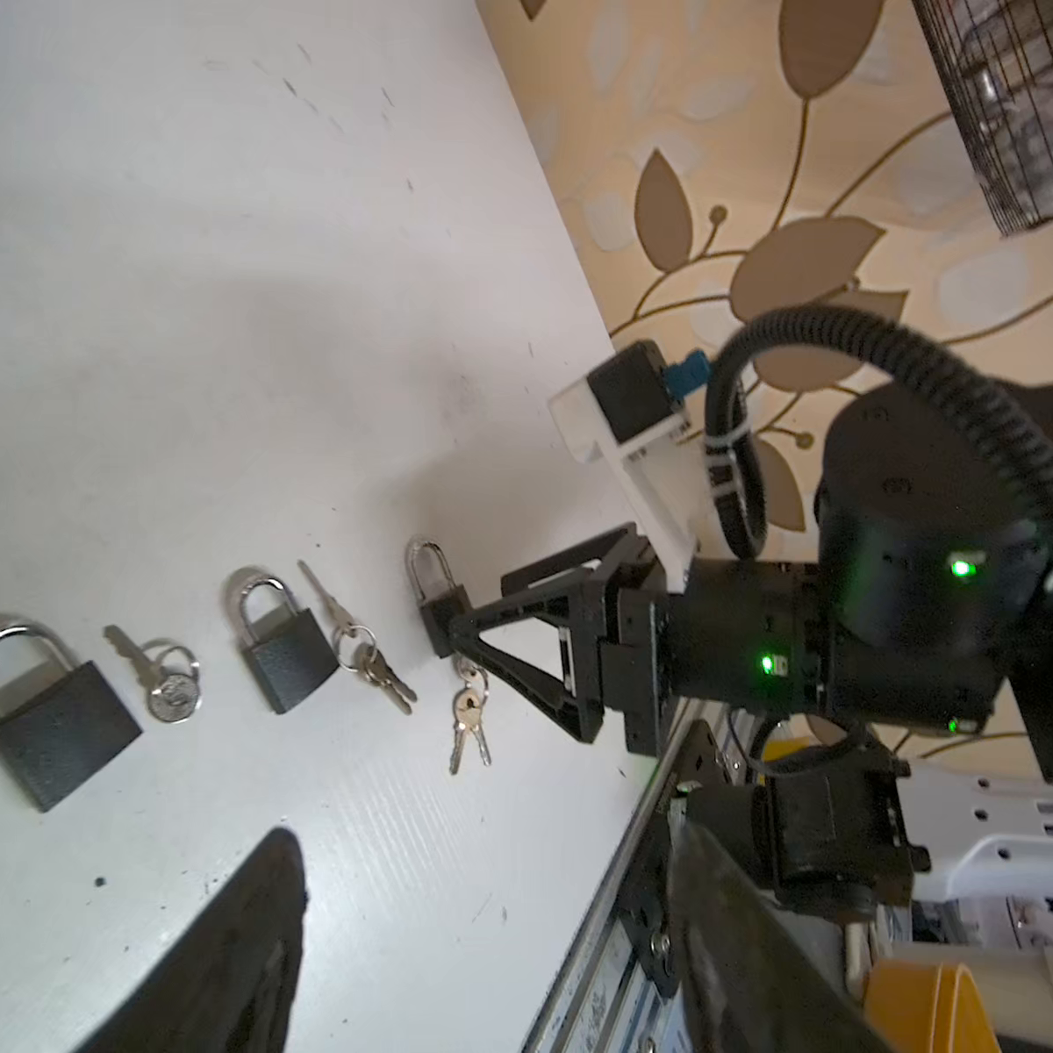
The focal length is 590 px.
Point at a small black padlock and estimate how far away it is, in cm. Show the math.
Pixel: (291, 655)
Opposite edges: (246, 579), (310, 692)
Apparent span = √((310 - 246)² + (692 - 579)²) = 130 px
True span ≈ 5.0 cm
Distance from the camera = focal length × true span / apparent span = 590 × 5.0 / 130 = 22.7 cm
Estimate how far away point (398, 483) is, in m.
0.325
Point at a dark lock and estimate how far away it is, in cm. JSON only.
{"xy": [57, 740], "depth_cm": 17.4}
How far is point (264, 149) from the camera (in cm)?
31.8
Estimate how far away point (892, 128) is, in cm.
50.8
